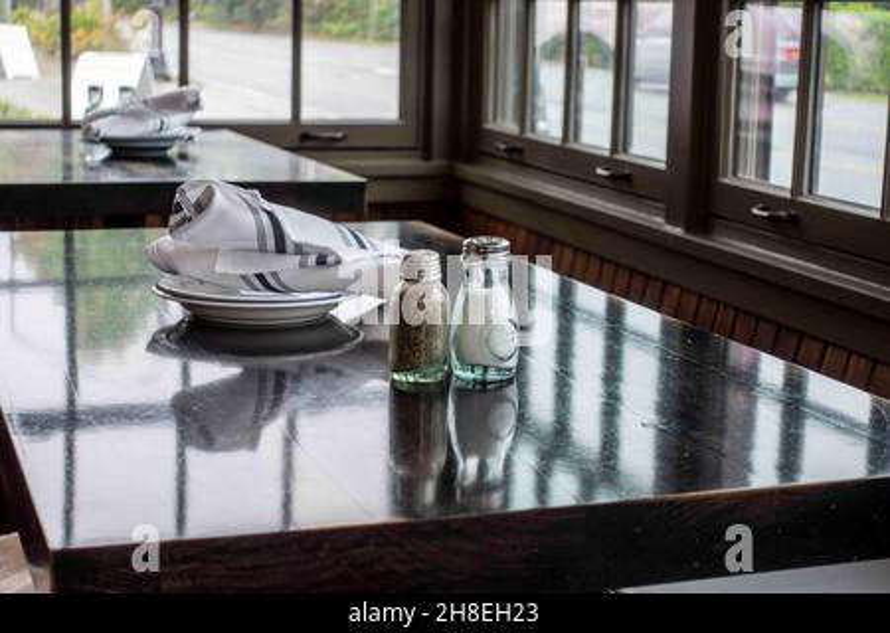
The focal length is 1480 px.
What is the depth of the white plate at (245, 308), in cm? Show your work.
Opposite edges: (152, 290), (337, 302)
True span ≈ 22.6 cm
Span in pixels = √((337 − 152)² + (302 − 290)²) = 185 px
Distance from the camera = focal length × true span ÷ span in pixels = 1480 × 22.6 ÷ 185 = 180.8 cm
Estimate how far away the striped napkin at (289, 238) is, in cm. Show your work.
Opposite edges: (168, 220), (399, 275)
True span ≈ 28.3 cm
Span in pixels = √((399 − 168)² + (275 − 220)²) = 237 px
Distance from the camera = focal length × true span ÷ span in pixels = 1480 × 28.3 ÷ 237 = 176.7 cm
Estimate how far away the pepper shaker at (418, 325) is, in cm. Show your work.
Opposite edges: (418, 249), (418, 385)
True span ≈ 14.0 cm
Span in pixels = 385 − 249 = 136 px
Distance from the camera = focal length × true span ÷ span in pixels = 1480 × 14.0 ÷ 136 = 152.4 cm
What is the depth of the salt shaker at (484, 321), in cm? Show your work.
Opposite edges: (485, 236), (484, 387)
True span ≈ 15.6 cm
Span in pixels = √((485 − 484)² + (387 − 236)²) = 151 px
Distance from the camera = focal length × true span ÷ span in pixels = 1480 × 15.6 ÷ 151 = 152.9 cm
